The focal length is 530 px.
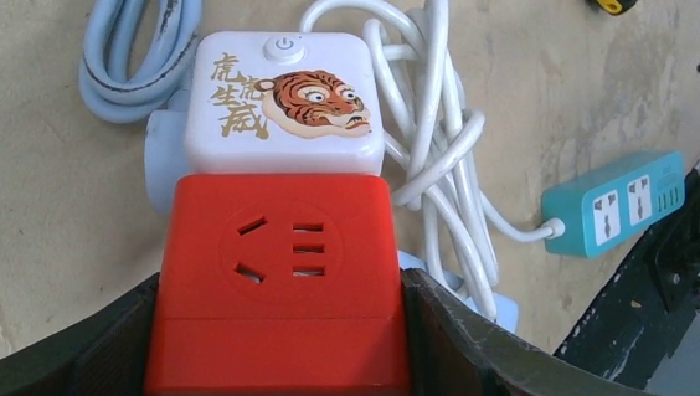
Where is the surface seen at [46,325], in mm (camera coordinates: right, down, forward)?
(-119, 50, 201)

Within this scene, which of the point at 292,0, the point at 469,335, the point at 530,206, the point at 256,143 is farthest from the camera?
the point at 530,206

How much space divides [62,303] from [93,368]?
13.3cm

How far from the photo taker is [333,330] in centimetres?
11.9

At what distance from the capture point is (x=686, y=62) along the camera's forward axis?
0.530 metres

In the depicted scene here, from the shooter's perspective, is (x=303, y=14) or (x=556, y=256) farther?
(x=556, y=256)

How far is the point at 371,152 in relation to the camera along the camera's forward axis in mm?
145

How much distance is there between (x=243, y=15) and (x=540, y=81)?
0.235m

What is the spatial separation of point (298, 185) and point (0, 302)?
136mm

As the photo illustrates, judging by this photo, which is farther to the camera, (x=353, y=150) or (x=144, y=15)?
(x=144, y=15)

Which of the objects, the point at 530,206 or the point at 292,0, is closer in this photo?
the point at 292,0

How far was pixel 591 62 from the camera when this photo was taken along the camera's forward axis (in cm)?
42.8

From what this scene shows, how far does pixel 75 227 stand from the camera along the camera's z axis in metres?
0.206

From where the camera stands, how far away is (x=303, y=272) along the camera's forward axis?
12.7 centimetres

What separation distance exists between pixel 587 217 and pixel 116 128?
12.22 inches

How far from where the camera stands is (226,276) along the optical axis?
123mm

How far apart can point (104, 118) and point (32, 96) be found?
2.7 cm

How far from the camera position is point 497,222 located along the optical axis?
0.344 metres

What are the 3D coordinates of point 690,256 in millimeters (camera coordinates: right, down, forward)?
(322, 55, 520)

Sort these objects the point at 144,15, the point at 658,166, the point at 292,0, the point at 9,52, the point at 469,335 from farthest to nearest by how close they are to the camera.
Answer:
the point at 658,166 → the point at 292,0 → the point at 144,15 → the point at 9,52 → the point at 469,335

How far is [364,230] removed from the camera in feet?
0.436

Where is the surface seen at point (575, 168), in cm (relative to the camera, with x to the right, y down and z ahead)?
(17.3, -2.3, 42.1)

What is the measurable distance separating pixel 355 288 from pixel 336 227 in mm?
16
